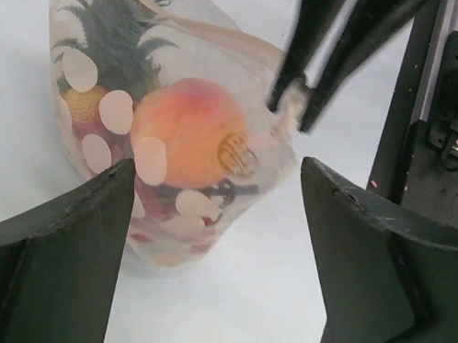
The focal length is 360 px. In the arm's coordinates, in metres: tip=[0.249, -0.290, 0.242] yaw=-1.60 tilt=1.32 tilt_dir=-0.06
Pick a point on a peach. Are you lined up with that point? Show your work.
Peach: at (183, 121)
Spot straight below the gripper: (200, 199)
Error right in the image ≈ -0.012 m
Error up in the image ≈ 0.037 m
Image right, in the arm's axes = (cos(yaw), sin(yaw)) = (cos(-1.60), sin(-1.60)) = (-0.029, -1.000)
Image up, in the arm's axes = (-sin(yaw), cos(yaw)) = (1.000, -0.029)
Move = error right × image right + error up × image up = -0.012 × (-0.029, -1.000) + 0.037 × (1.000, -0.029) = (0.037, 0.011) m
Goal = tip + move = (0.249, -0.290) + (0.037, 0.011) = (0.286, -0.279) m
Distance to move = √(0.037² + 0.011²) = 0.039 m
Lined up (within 0.02 m)? 0.039 ≥ 0.02, so no
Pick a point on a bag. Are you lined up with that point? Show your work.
Bag: at (223, 152)
Spot straight below the gripper: (200, 199)
Error right in the image ≈ 0.010 m
Error up in the image ≈ 0.019 m
Image right, in the arm's axes = (cos(yaw), sin(yaw)) = (cos(-1.60), sin(-1.60)) = (-0.029, -1.000)
Image up, in the arm's axes = (-sin(yaw), cos(yaw)) = (1.000, -0.029)
Move = error right × image right + error up × image up = 0.010 × (-0.029, -1.000) + 0.019 × (1.000, -0.029) = (0.019, -0.011) m
Goal = tip + move = (0.249, -0.290) + (0.019, -0.011) = (0.268, -0.301) m
Distance to move = √(0.019² + (-0.011)²) = 0.022 m
Lined up (within 0.02 m)? 0.022 ≥ 0.02, so no
